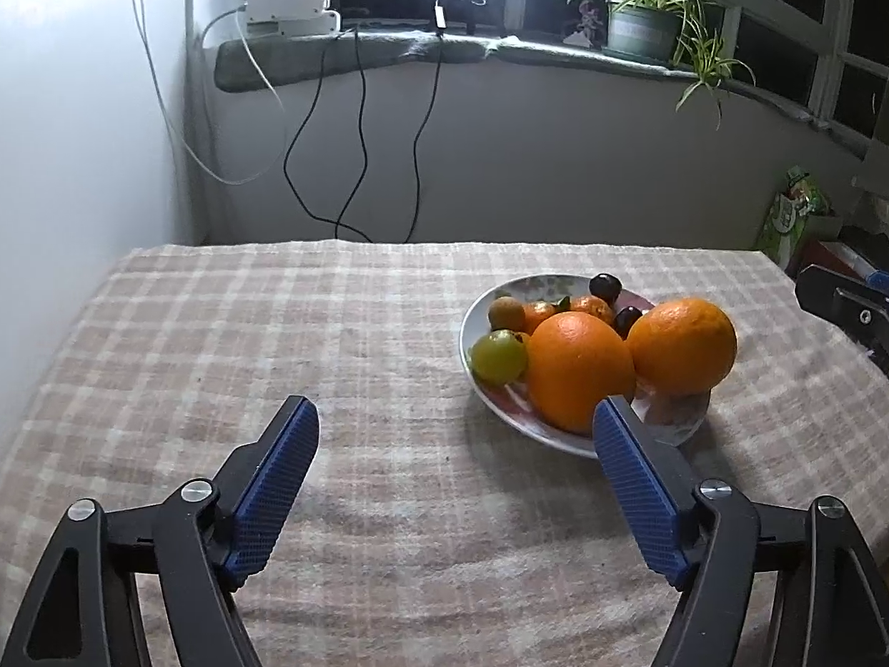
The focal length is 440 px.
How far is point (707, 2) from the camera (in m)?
1.206
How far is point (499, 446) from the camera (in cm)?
25.5
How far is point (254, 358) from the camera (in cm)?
29.6
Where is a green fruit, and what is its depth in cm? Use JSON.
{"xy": [498, 359], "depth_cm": 25.3}
